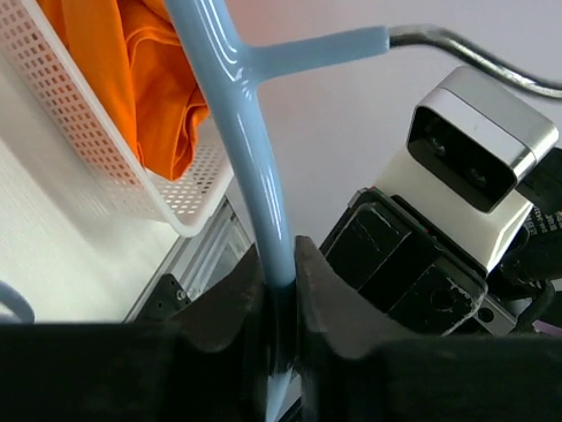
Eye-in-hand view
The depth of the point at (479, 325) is 17 centimetres.
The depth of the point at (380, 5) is 55 centimetres.
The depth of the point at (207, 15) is 7 centimetres.
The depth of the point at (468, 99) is 14 centimetres.
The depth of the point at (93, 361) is 3 centimetres.
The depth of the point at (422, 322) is 17 centimetres.
